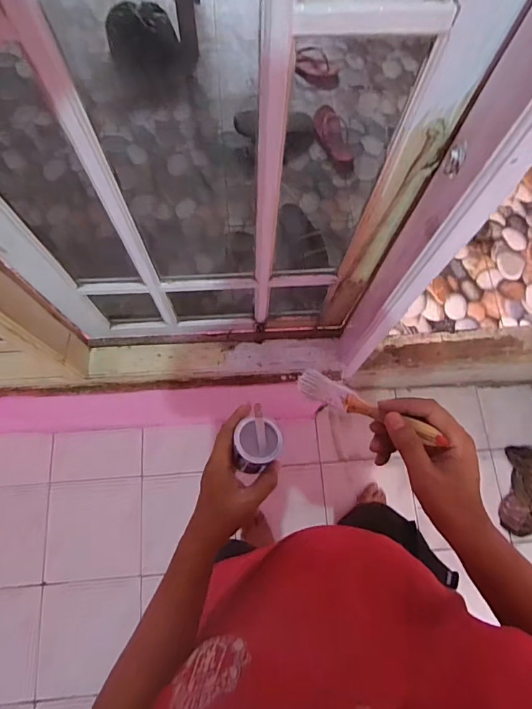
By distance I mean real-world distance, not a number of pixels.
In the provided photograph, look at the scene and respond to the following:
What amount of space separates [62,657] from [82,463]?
592 mm

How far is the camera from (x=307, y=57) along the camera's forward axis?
62.43 inches

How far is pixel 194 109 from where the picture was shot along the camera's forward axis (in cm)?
151.7

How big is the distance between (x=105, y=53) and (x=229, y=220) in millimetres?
891

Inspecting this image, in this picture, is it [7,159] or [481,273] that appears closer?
[481,273]

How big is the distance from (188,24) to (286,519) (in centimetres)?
175.5

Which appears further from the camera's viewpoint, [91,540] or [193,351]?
[91,540]

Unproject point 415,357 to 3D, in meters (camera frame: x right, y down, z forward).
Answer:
(0.450, 0.010, 1.272)

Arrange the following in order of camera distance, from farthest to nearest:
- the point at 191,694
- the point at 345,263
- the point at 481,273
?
the point at 481,273, the point at 345,263, the point at 191,694

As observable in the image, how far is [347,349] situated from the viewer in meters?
1.011

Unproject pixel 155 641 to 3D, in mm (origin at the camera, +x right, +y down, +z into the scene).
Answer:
(-114, 295, 433)

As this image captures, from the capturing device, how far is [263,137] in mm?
469

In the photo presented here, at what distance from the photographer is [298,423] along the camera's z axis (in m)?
1.478

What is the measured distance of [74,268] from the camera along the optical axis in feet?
4.797

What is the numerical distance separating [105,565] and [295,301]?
1.089 meters

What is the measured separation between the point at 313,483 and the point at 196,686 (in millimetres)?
1212

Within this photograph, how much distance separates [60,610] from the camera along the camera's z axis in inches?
53.75

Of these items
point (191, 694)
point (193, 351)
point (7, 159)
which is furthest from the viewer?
point (7, 159)

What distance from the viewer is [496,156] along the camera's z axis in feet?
1.297

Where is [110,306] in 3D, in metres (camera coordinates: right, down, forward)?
(-0.444, -0.136, 1.201)

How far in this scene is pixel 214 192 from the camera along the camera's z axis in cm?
144.6

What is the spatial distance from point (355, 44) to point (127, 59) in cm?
85.5

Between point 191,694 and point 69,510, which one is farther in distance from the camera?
point 69,510
